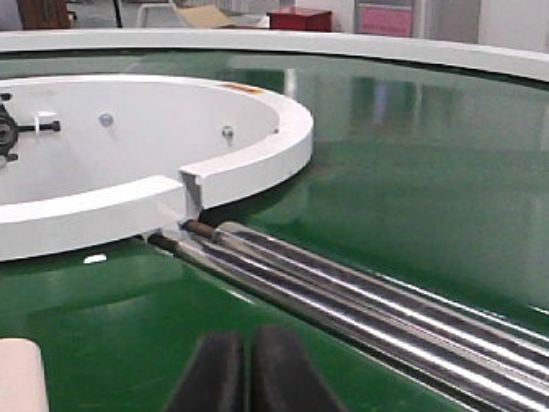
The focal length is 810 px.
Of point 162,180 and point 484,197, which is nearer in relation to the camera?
point 162,180

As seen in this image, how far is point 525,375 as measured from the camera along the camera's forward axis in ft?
1.572

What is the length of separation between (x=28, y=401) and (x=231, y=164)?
1.373 ft

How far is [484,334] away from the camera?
0.525 m

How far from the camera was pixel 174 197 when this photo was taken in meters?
0.683

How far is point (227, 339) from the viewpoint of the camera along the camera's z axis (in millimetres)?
111

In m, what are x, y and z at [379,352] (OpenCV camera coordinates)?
(0.065, 0.090, 0.503)

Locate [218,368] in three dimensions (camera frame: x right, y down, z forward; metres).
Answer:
(-0.007, 0.021, 0.104)

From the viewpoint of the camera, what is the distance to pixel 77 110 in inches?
45.33

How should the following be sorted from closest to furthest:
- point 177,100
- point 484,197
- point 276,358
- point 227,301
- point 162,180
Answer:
point 276,358 → point 227,301 → point 162,180 → point 484,197 → point 177,100

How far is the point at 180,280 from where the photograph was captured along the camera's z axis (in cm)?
60.1

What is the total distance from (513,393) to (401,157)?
1.583 ft

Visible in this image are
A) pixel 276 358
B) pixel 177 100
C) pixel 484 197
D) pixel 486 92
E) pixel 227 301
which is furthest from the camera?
pixel 486 92

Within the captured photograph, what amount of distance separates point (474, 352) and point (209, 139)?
0.666m

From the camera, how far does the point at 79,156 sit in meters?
1.161

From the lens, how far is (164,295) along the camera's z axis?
0.577 meters

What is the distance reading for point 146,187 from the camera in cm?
68.2

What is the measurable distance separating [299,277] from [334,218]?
13.6 cm

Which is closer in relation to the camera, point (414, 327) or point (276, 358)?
point (276, 358)

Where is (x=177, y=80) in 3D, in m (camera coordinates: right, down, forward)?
(-0.138, -0.178, 1.134)

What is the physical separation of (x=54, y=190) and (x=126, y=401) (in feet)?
2.508

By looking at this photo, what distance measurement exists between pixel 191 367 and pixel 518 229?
2.108 ft

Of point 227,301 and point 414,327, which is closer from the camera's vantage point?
point 414,327
